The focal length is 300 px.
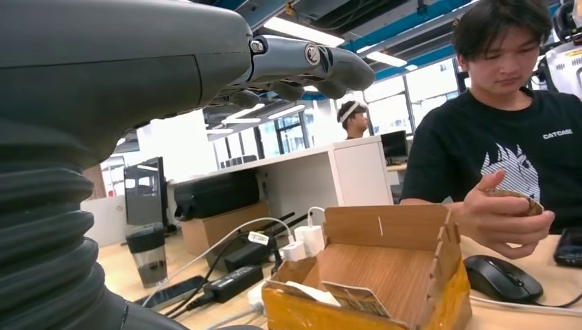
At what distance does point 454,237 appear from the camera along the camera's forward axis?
1.051ft
